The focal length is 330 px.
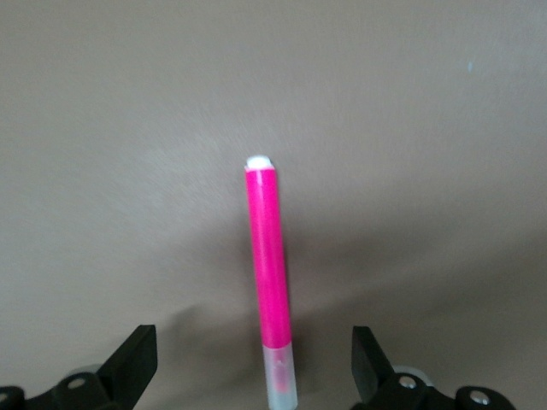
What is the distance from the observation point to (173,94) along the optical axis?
0.162m

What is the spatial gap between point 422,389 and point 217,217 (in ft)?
0.364

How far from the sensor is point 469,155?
0.539ft

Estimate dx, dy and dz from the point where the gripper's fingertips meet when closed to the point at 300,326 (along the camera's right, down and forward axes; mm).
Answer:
(23, -2, 6)

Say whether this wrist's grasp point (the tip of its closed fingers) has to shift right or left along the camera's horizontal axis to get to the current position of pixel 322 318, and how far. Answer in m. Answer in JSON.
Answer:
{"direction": "right", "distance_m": 0.034}

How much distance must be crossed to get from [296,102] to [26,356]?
18.8 cm

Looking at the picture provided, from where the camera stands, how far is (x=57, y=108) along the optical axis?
162mm

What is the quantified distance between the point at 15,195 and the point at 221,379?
140mm

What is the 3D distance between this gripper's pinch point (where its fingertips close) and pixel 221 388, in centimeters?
3.6

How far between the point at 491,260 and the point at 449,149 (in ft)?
0.198

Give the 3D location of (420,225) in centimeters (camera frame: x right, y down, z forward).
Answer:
(7.2, 0.9, 16.6)

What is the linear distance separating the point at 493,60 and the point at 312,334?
16.4 cm

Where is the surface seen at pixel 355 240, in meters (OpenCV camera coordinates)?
(0.040, 0.016, 0.167)

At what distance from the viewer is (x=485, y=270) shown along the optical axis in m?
0.168

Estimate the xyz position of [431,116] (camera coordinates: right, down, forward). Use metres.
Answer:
(0.077, -0.046, 0.163)

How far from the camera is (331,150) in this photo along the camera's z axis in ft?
0.537

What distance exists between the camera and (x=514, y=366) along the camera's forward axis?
0.560ft

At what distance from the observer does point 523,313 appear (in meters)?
0.170

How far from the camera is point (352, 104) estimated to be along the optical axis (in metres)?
0.162

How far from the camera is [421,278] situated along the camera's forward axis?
16.9 cm

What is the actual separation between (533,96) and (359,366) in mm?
155

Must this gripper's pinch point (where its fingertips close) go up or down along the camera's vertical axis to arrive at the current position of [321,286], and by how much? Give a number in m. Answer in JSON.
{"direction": "up", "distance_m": 0.023}
